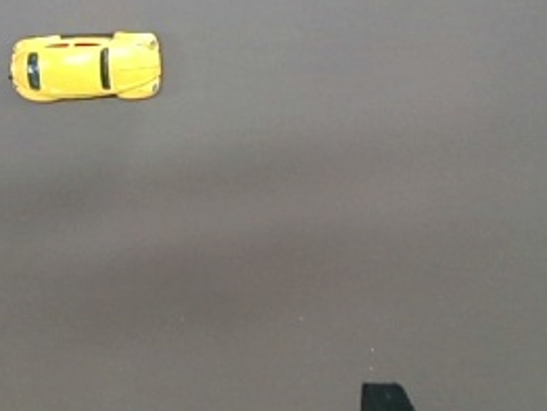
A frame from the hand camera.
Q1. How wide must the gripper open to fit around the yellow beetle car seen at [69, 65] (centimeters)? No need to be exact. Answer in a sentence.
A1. Edge to edge, the yellow beetle car seen at [69, 65] spans 4 centimeters.

